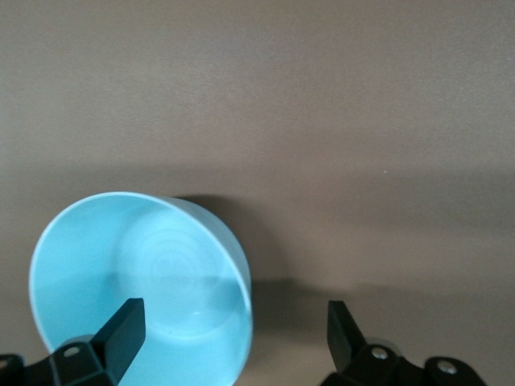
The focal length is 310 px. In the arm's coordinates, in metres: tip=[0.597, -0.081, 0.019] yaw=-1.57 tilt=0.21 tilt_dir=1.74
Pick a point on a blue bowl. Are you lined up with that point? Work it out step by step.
Blue bowl: pixel (144, 273)
Spot straight below the gripper: (247, 291)
Gap right in the picture ~ -0.066 m
Gap up in the picture ~ 0.006 m
Picture right, in the arm's axes = (cos(yaw), sin(yaw)) = (cos(-1.57), sin(-1.57)) = (0.001, -1.000)
Picture up, in the arm's axes = (-sin(yaw), cos(yaw)) = (1.000, 0.001)
Move = gap right * picture right + gap up * picture up = -0.066 * (0.001, -1.000) + 0.006 * (1.000, 0.001) = (0.006, 0.066) m
Target = tip + move = (0.597, -0.081) + (0.006, 0.066) = (0.603, -0.015) m
Length of the move = sqrt(0.006**2 + 0.066**2) = 0.066 m
Lined up (within 0.02 m)? 0.066 >= 0.02, so no
